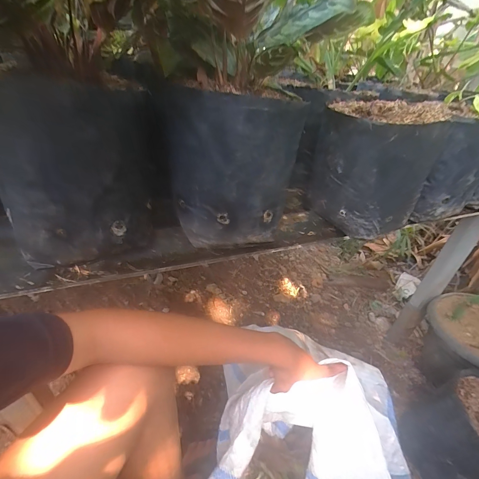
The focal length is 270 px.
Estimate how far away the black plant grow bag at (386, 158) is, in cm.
40.9
